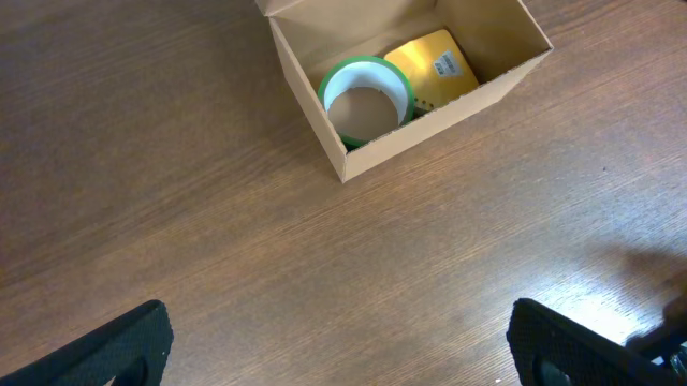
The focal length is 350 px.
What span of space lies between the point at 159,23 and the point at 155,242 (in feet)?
0.802

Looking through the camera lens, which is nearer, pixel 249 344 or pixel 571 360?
pixel 571 360

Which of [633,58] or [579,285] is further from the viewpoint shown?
[633,58]

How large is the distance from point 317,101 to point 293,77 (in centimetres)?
6.3

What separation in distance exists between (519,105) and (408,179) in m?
0.148

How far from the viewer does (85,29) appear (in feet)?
1.260

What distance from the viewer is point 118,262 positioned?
34.5 centimetres

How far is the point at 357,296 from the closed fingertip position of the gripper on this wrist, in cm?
25.7

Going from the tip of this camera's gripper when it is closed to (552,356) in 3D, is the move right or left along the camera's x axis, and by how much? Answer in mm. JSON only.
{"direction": "right", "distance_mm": 48}

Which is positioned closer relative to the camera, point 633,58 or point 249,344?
point 249,344

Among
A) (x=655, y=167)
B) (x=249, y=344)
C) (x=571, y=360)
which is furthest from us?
(x=655, y=167)

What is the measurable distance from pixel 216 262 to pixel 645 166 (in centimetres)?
46.0

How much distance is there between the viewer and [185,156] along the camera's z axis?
0.363 meters

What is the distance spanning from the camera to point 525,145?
369 mm

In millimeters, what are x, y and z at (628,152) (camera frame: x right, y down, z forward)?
(305, -44, 369)

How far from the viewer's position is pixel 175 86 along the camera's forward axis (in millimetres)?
375

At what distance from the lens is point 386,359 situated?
33.5cm

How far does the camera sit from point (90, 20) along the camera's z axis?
1.266 ft

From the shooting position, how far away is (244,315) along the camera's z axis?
339mm

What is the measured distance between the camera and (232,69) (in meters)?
0.379

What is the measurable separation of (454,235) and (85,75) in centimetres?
43.0

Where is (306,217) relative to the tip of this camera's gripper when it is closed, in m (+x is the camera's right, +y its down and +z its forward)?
(-0.037, -0.010, 0.259)

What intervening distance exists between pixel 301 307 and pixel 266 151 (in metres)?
0.162

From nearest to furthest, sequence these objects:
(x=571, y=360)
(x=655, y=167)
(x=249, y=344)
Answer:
(x=571, y=360) → (x=249, y=344) → (x=655, y=167)

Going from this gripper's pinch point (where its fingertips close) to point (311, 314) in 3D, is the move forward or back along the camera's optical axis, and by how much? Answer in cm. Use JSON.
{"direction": "forward", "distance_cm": 24.5}

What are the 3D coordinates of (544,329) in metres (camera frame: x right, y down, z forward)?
(0.046, 0.031, 0.080)

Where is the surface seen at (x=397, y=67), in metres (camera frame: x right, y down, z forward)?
(0.055, -0.131, 0.359)
